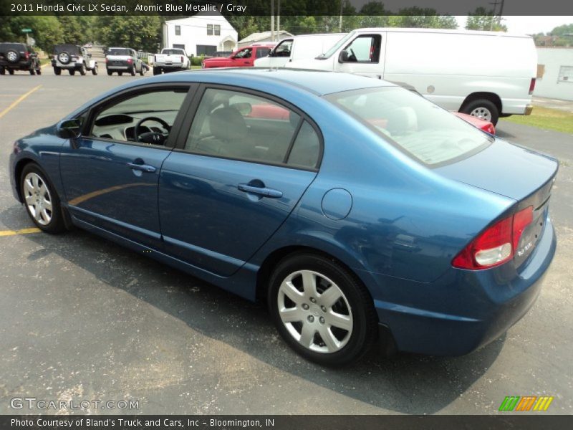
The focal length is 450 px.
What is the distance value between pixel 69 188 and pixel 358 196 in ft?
8.94

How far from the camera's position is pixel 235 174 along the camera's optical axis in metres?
2.69

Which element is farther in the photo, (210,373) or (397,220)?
(210,373)

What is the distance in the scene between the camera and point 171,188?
2.98 meters

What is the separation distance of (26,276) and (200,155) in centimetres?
185

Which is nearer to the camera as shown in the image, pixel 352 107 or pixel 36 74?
pixel 352 107

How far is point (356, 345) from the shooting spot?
239cm

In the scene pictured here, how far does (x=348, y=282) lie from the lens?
7.57 feet

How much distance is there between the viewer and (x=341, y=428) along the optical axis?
2.16 metres

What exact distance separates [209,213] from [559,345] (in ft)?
7.68

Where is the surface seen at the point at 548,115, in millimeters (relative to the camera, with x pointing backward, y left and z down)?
(-16578, -9601, -3664)

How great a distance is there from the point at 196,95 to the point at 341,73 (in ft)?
3.47

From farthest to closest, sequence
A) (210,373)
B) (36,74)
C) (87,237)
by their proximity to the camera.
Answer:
(36,74) > (87,237) > (210,373)

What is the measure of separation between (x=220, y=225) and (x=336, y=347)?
99 cm

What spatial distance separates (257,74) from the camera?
3.00m

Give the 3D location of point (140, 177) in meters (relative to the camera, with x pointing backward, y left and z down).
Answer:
(-3.17, 1.02, -0.26)

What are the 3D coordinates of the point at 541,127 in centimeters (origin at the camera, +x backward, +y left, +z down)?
(-1223, -689, -235)

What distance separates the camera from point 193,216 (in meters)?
2.91

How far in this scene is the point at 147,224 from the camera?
3254 mm

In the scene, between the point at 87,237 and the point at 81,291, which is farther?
the point at 87,237

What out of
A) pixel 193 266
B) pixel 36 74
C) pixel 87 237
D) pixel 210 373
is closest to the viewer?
pixel 210 373

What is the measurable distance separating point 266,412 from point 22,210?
160 inches

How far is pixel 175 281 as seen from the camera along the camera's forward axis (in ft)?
11.6
